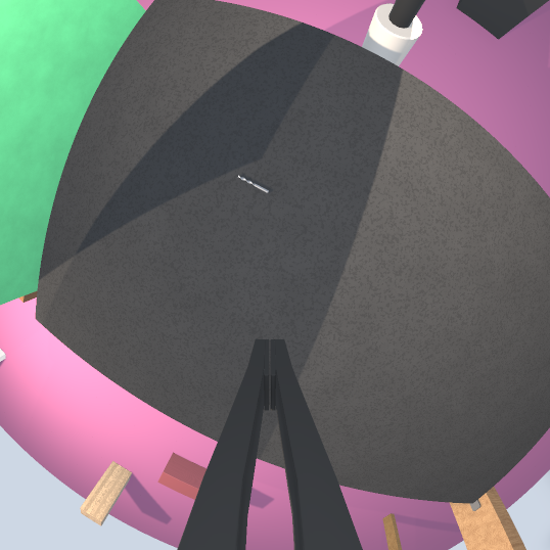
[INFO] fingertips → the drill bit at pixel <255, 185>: 12.7 inches
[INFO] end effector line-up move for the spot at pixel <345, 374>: right 5.3 inches, then down 8.4 inches
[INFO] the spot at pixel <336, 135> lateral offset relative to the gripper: right 4.0 inches
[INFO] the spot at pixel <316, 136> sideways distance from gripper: right 2.8 inches
